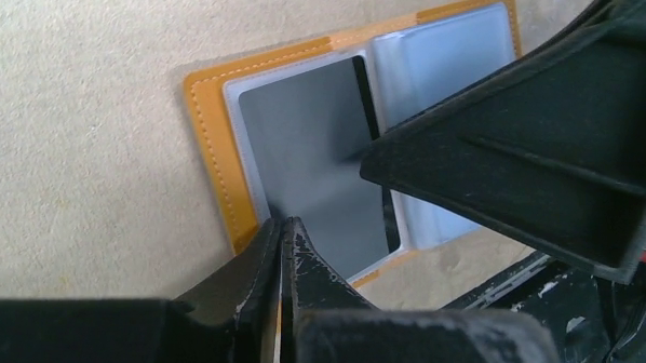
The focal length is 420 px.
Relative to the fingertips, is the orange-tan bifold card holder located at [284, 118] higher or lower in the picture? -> higher
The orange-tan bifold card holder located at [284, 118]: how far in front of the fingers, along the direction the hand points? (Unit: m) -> 0.031 m
